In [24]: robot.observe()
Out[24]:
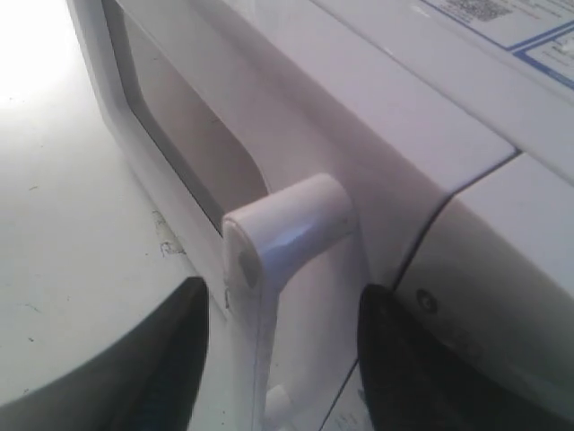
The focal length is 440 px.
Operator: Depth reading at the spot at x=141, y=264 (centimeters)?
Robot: 35.6
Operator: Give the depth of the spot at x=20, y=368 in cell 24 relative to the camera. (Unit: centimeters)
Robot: 30.2
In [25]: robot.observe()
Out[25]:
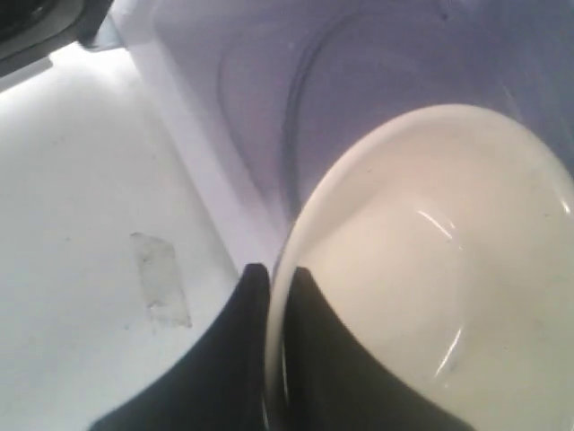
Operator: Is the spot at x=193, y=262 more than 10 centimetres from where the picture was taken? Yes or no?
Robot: yes
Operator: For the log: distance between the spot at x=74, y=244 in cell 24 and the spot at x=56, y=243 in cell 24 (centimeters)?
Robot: 1.4
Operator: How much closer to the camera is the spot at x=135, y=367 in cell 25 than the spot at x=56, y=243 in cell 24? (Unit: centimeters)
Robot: 16.3
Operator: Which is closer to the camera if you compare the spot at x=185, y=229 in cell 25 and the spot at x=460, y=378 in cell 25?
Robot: spot at x=460, y=378 in cell 25
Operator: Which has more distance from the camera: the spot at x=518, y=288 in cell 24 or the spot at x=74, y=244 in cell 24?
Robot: spot at x=74, y=244 in cell 24
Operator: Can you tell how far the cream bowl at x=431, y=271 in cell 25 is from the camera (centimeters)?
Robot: 16.6
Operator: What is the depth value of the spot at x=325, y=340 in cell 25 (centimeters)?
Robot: 8.4
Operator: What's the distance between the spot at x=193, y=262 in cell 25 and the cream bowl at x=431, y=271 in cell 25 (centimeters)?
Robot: 12.3
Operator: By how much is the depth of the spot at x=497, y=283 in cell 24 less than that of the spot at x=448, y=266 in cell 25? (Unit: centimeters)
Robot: 8.9
